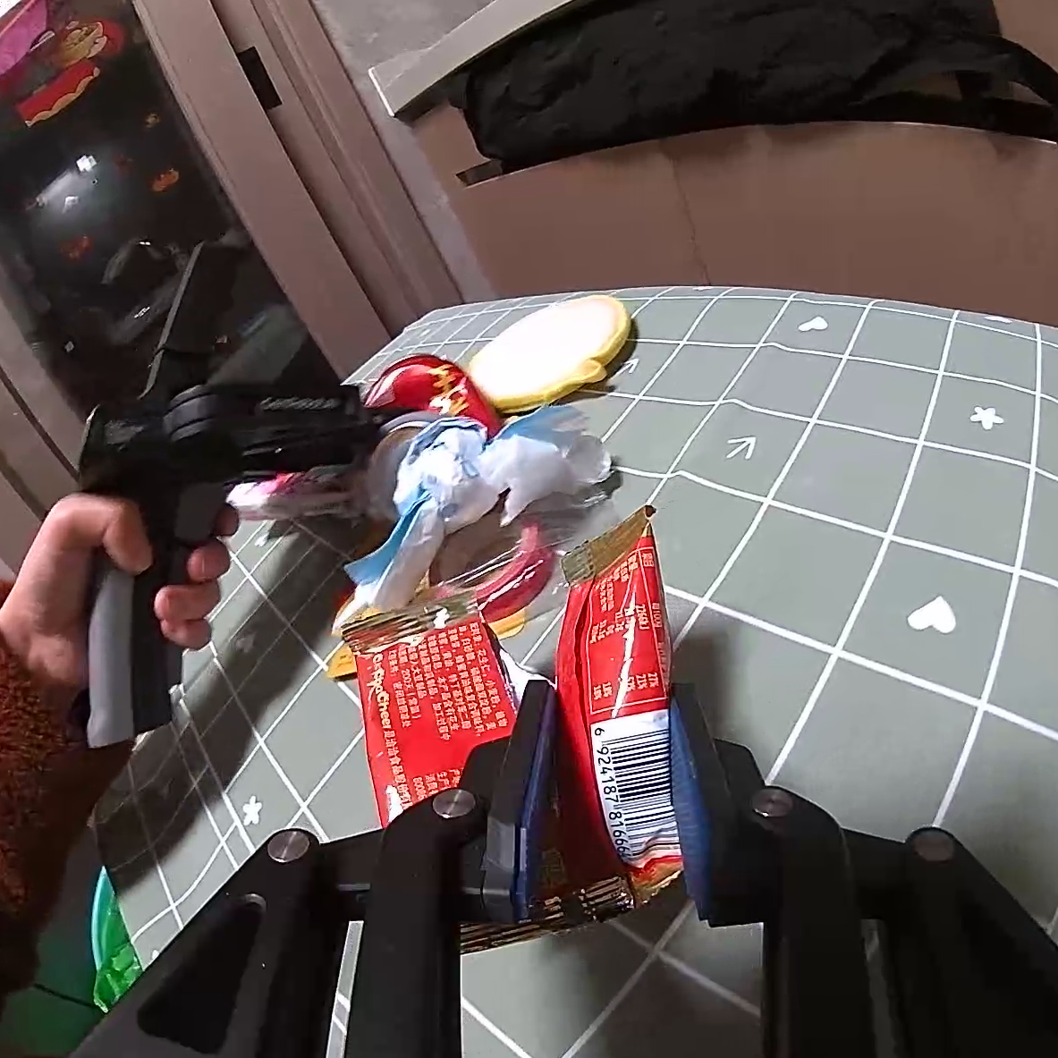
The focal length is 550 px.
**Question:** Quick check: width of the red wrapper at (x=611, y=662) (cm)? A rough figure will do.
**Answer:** 2 centimetres

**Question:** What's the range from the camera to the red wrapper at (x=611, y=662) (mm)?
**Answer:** 110 millimetres

